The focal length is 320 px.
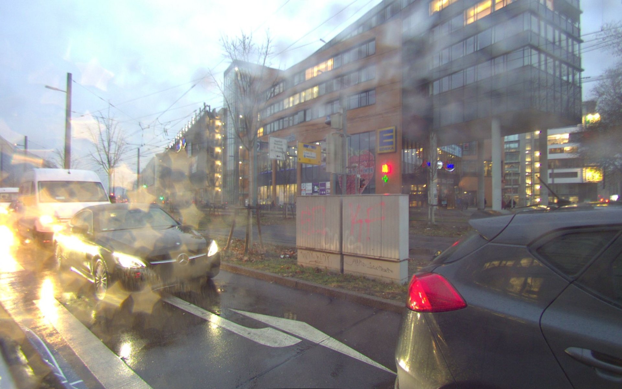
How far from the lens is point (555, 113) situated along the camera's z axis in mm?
31926

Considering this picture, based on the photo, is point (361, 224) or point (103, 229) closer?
point (361, 224)

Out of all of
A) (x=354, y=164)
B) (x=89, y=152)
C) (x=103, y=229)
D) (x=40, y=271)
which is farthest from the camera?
(x=89, y=152)

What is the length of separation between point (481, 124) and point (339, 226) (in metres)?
36.4

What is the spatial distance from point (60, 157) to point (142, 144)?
18.9ft

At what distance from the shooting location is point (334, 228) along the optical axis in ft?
20.0

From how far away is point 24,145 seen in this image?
1660 inches

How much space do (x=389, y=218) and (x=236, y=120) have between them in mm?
4522

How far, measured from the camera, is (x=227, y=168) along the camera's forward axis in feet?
226

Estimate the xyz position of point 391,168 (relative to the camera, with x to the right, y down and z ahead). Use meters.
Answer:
(10.40, -2.95, 39.26)

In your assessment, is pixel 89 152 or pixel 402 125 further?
pixel 402 125

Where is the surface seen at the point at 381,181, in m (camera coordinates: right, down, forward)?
(9.37, -1.49, 40.23)

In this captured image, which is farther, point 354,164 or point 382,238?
point 354,164

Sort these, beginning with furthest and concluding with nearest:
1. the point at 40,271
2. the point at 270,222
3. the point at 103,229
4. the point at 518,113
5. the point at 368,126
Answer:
the point at 368,126 > the point at 518,113 > the point at 270,222 > the point at 40,271 > the point at 103,229

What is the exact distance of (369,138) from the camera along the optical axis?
41.9 metres

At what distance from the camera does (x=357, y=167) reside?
916 centimetres

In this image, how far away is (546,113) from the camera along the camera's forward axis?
31200 millimetres

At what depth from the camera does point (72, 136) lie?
840 inches

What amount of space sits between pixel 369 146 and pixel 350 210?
37.3 m

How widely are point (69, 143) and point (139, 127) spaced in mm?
4778

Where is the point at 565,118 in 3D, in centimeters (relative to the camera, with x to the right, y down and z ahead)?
(2690, -751, 3351)

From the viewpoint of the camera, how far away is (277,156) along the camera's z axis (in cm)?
3061

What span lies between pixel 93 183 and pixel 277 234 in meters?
7.89
